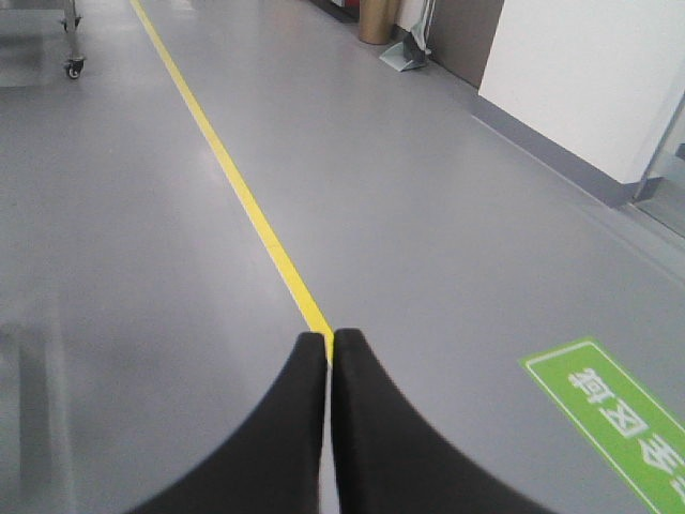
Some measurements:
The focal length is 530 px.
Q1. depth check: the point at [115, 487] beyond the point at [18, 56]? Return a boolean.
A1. False

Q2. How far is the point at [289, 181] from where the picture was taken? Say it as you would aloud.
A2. Two hundred eleven centimetres.

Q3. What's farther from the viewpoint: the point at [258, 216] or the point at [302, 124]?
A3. The point at [302, 124].

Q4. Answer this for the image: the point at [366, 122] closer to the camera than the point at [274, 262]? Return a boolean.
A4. False

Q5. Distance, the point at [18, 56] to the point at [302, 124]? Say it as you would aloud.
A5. One hundred sixty-five centimetres.

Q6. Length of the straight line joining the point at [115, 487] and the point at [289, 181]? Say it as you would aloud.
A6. One hundred twenty-nine centimetres.

